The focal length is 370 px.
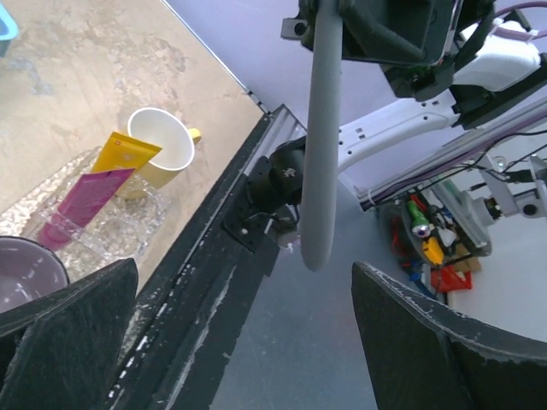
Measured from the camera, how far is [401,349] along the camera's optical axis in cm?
9.5

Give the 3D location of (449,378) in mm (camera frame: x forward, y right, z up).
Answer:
(71, 34, -33)

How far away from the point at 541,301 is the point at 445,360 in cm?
302.2

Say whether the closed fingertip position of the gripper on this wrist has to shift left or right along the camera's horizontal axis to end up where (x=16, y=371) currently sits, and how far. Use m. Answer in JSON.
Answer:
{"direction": "left", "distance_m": 0.040}

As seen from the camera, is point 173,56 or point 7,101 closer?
point 7,101

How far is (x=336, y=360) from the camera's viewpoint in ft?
1.98

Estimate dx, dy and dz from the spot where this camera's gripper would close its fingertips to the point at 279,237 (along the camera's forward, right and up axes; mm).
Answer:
(481, 22, -29)

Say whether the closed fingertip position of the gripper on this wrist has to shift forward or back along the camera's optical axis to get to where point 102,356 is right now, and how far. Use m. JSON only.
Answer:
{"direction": "back", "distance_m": 0.035}

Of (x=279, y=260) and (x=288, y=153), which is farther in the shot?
(x=279, y=260)

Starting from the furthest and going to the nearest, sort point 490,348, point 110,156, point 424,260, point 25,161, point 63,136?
1. point 424,260
2. point 63,136
3. point 25,161
4. point 110,156
5. point 490,348

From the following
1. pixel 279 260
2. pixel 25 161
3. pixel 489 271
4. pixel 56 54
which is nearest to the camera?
pixel 25 161

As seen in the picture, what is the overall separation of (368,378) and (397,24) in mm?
623

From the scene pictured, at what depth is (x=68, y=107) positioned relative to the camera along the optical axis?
46.0cm

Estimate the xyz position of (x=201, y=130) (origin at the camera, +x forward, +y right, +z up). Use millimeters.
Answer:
(618, -122, 126)

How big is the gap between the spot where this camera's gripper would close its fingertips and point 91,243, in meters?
0.23

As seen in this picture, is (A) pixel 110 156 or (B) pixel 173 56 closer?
(A) pixel 110 156

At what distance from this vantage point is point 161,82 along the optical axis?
60.0 cm

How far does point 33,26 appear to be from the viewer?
1.545 feet

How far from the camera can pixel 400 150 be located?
0.82 meters

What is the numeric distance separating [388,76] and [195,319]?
1.142 feet

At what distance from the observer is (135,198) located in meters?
0.38

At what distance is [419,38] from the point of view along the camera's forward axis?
0.525ft

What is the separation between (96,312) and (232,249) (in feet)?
1.45

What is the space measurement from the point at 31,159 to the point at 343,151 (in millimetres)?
381

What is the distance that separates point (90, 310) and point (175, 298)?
365 mm

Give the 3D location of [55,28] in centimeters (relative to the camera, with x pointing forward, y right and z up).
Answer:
(49.6, -30.2, 24.4)

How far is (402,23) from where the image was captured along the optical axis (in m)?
0.16
